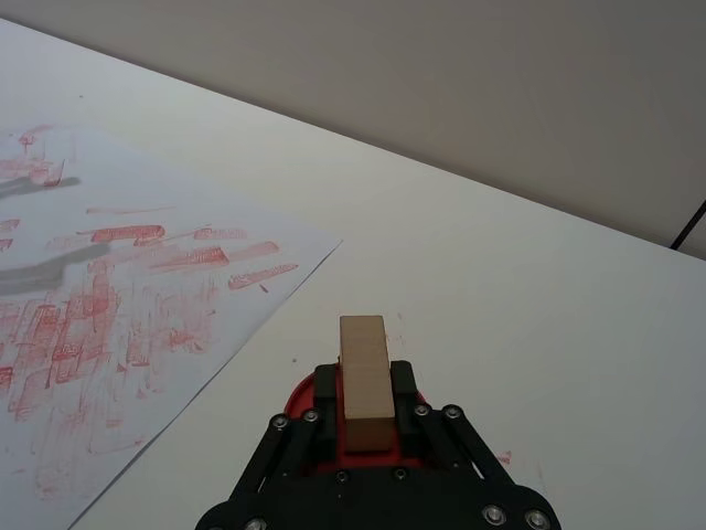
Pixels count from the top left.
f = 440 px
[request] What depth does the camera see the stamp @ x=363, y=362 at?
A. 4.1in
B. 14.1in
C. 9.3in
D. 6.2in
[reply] D
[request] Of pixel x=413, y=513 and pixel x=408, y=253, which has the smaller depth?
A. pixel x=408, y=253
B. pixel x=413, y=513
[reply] B
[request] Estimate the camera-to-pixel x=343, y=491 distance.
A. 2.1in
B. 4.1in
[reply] B
